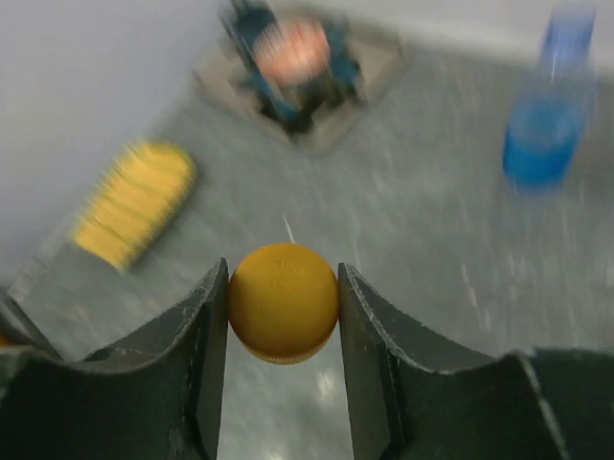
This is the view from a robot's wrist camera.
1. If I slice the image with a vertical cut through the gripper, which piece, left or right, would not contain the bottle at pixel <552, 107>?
Left
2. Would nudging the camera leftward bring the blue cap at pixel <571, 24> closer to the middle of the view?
No
